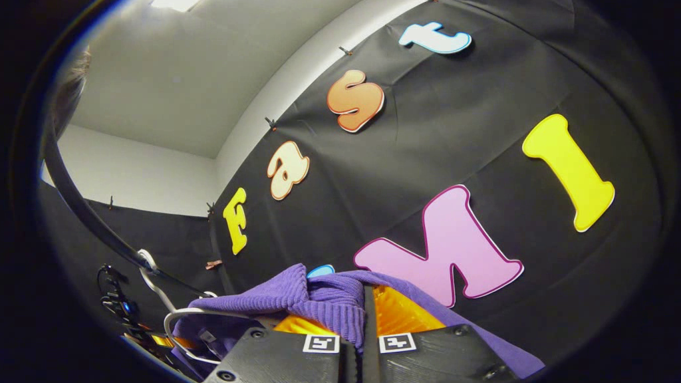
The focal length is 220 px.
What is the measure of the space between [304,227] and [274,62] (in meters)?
1.947

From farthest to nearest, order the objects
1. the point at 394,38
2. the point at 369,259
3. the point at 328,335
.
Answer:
the point at 394,38 > the point at 369,259 > the point at 328,335

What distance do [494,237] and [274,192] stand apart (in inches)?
29.06

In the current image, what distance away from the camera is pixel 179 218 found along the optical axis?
1085 millimetres

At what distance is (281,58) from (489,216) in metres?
2.219

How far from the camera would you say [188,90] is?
1.456 metres

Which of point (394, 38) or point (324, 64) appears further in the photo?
point (324, 64)

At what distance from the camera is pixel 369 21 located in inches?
44.43

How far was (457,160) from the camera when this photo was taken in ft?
1.369

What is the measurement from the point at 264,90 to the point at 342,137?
1.711 metres

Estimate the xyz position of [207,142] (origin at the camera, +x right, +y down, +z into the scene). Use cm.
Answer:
(-160.8, -62.3, 212.9)

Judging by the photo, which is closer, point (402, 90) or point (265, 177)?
point (402, 90)

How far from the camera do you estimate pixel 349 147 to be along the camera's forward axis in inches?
24.37

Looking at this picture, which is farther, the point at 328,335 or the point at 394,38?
the point at 394,38

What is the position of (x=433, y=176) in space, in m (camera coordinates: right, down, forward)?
(0.208, -0.036, 0.447)

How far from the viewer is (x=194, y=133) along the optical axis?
194.0 centimetres

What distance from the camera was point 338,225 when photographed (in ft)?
1.916

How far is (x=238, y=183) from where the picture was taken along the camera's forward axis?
102.5 centimetres

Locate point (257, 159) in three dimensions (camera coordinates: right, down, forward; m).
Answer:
(-0.401, -0.168, 0.955)

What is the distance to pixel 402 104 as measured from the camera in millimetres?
536

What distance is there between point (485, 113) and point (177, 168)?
2628 mm

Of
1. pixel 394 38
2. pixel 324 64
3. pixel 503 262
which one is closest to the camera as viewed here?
pixel 503 262

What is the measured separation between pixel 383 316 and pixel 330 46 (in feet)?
6.126
